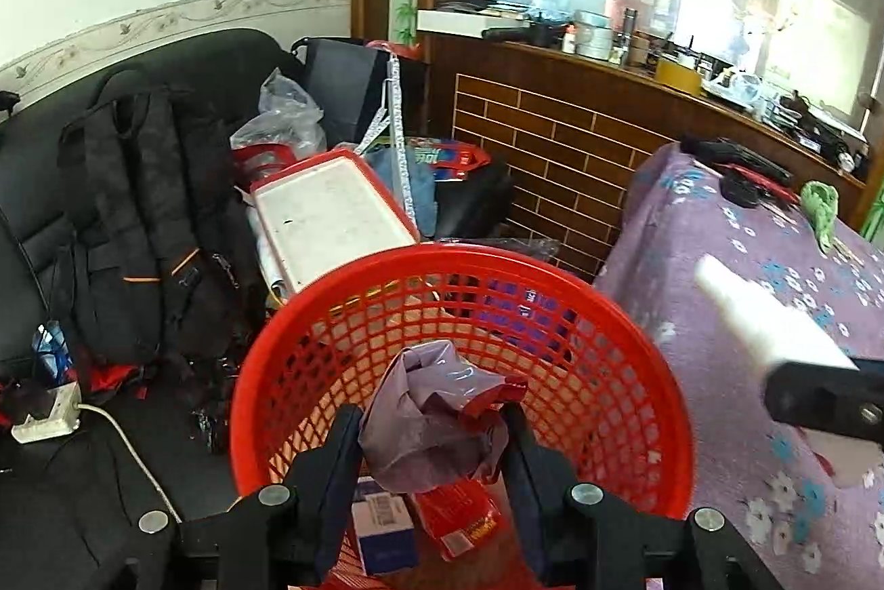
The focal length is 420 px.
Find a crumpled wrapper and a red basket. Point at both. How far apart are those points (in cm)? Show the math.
Crumpled wrapper: at (427, 426), depth ~ 9.1 cm
Red basket: at (630, 331), depth ~ 20.7 cm
Offset in the image plane ~ 10.9 cm
Depth offset = 20.7 - 9.1 = 11.6 cm
Straight-line distance = sqrt(offset in the image plane**2 + depth offset**2) = sqrt(10.9**2 + 11.6**2) = 15.9 cm
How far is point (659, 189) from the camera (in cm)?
50.8
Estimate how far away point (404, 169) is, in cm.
80.2
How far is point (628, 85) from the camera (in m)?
0.73
